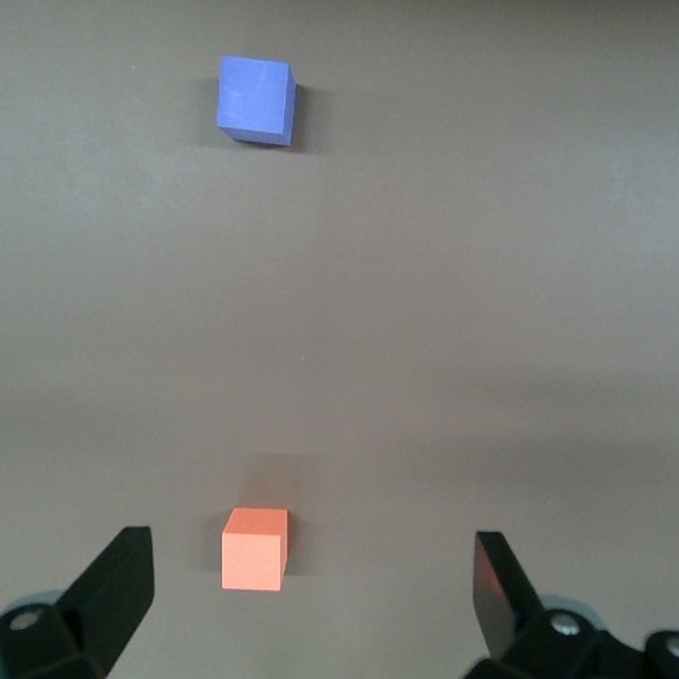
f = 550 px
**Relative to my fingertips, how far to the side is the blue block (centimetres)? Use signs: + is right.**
-7.1

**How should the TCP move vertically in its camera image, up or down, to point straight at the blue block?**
up

